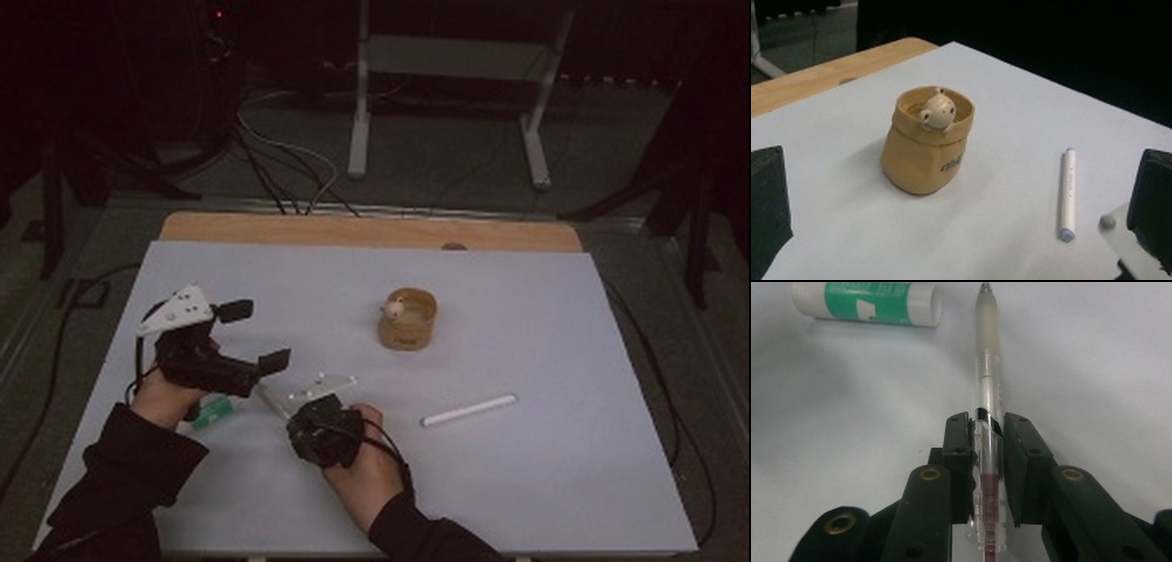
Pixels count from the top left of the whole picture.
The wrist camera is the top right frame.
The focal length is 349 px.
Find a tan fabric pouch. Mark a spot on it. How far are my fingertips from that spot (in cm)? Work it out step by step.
Where the fingertips would meet: at (954, 170), depth ≈ 11.4 cm
Tan fabric pouch: at (926, 142), depth ≈ 29.8 cm
Ahead = object depth - fingertip depth = 29.8 - 11.4 = 18.4 cm
Right of the fingertips ≈ -0.9 cm
Down from the fingertips ≈ -1.1 cm
Total distance = sqrt(ahead^2 + right^2 + down^2) = sqrt(18.4^2 + (-0.9)^2 + (-1.1)^2) = 18.5 cm
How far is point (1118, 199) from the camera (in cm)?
37.4
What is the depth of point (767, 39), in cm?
201.2
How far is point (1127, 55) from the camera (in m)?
1.03
